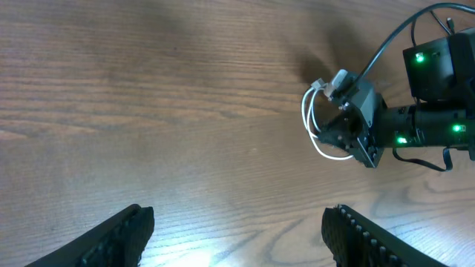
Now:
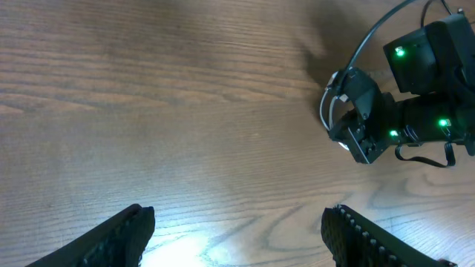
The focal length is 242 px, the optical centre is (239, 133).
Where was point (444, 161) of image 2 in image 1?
[443, 165]
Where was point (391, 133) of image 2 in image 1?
moved
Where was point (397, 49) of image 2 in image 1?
moved
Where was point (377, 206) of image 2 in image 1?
[380, 215]
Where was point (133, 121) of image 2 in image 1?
[134, 141]
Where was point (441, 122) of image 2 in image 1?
moved
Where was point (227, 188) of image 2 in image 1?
[228, 203]
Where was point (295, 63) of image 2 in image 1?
[290, 78]
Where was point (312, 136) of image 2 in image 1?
[311, 148]
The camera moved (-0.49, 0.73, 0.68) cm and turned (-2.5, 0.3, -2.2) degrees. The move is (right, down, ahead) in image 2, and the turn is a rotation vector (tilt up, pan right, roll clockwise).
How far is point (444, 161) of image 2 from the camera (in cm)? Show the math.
In image 1: (443, 165)
Lens distortion: small
Without the rotation = (443, 165) rotated by (2.5, -0.3, 2.2) degrees = (439, 162)
Shift in x = 439 - 444 = -5 px, too small to triangulate
Depth by eye ≈ 55.8 cm
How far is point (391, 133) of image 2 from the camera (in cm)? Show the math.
In image 1: it moved, so can't triangulate
Depth by eye ≈ 29.6 cm
